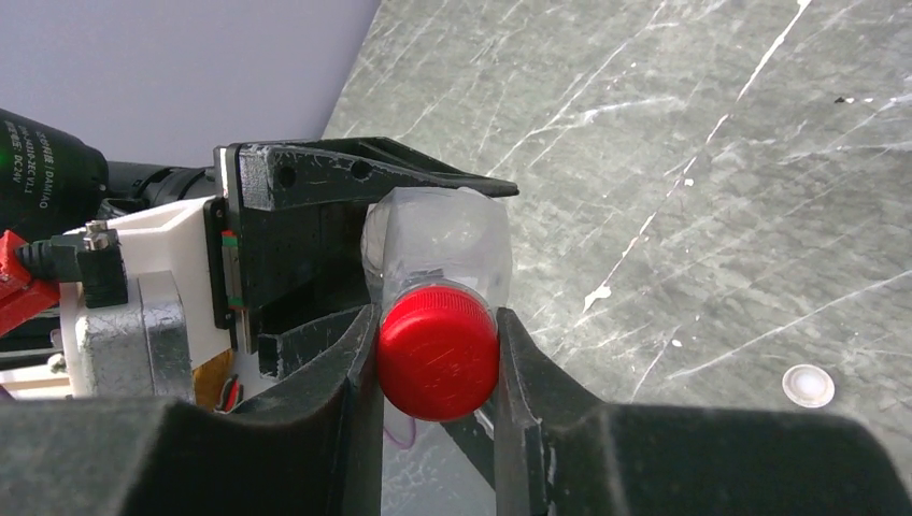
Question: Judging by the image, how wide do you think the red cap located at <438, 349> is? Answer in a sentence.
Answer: That'd be about 0.026 metres.

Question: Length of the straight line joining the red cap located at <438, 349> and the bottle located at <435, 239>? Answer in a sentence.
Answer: It's about 0.057 metres.

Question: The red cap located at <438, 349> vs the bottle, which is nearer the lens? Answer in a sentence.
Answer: That's the red cap.

